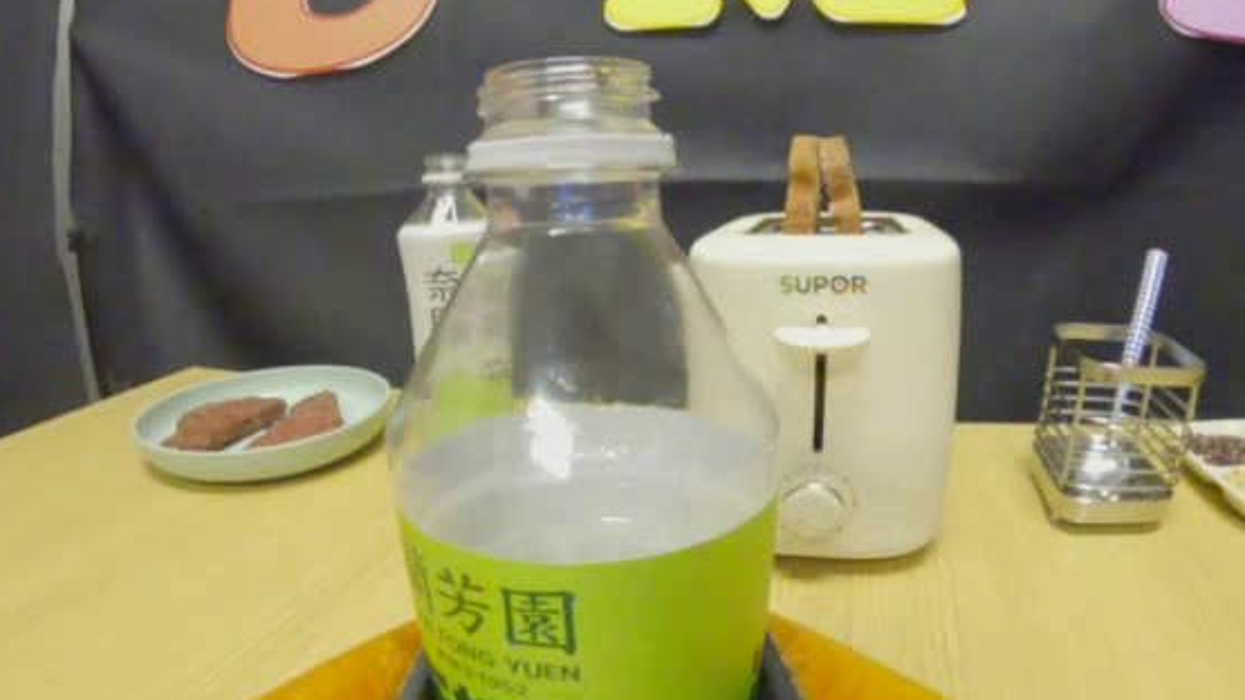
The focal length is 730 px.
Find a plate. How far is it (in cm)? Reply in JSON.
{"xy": [238, 465], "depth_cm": 39.5}
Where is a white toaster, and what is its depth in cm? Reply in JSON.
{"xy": [837, 301], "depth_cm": 29.5}
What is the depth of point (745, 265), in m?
0.306
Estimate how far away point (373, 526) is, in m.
0.365
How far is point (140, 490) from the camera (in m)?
0.387
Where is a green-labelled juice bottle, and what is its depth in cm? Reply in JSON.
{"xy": [577, 436], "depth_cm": 9.4}
